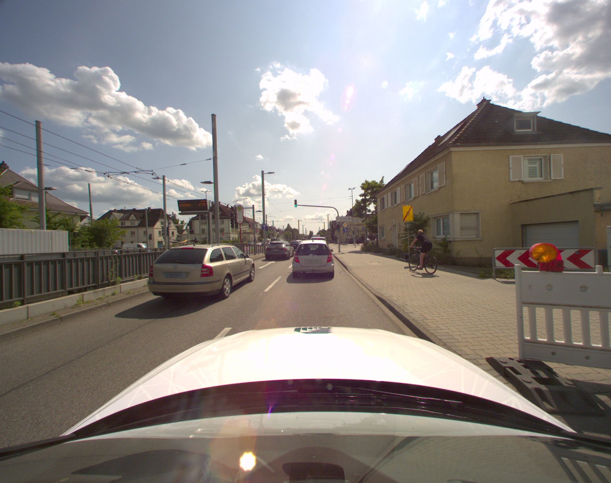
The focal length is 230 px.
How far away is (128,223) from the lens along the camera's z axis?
69515mm

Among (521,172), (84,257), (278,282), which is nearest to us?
(84,257)

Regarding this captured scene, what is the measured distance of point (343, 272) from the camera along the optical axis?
11211 millimetres

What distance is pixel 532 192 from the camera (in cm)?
1206

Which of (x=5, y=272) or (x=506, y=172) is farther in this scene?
(x=506, y=172)

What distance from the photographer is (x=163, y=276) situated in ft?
16.3

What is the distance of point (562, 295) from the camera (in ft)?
7.85

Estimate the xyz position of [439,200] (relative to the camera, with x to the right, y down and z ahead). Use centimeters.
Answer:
(756, -226, 1337)

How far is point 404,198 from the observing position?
1801cm

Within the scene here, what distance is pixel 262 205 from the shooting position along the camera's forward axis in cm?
2438

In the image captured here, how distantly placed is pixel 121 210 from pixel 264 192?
7571cm

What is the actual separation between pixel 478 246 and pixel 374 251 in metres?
10.4

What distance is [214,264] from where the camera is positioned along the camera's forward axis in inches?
222

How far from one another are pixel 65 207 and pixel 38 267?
37.3m

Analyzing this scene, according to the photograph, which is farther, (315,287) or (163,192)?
(163,192)

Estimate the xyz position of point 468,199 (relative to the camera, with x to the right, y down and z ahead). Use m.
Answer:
(8.38, -2.11, 12.06)

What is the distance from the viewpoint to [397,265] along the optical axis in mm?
11664

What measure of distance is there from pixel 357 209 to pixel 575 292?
2730 centimetres

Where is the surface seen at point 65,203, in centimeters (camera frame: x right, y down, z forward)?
(-3269, -480, 3058)

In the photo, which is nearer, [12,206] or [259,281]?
[259,281]

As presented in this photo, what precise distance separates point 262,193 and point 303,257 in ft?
55.7

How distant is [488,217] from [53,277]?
54.7ft

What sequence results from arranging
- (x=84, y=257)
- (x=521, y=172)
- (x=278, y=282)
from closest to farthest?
(x=84, y=257) < (x=278, y=282) < (x=521, y=172)
